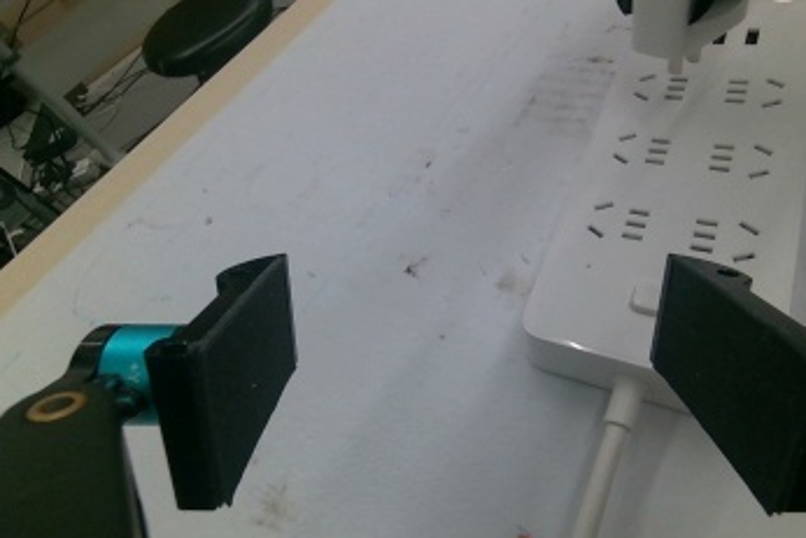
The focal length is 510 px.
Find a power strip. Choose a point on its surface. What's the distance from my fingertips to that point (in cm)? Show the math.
Where the fingertips would meet: at (472, 313), depth ≈ 11.4 cm
Power strip: at (690, 178), depth ≈ 21.0 cm
Ahead = object depth - fingertip depth = 21.0 - 11.4 = 9.6 cm
Right of the fingertips ≈ 9.9 cm
Down from the fingertips ≈ -5.0 cm
Straight-line distance = √(ahead² + right² + down²) = √(9.6² + 9.9² + (-5.0)²) = 14.7 cm
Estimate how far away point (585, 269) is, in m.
0.20
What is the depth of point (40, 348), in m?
0.31
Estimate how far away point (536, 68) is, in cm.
32.2
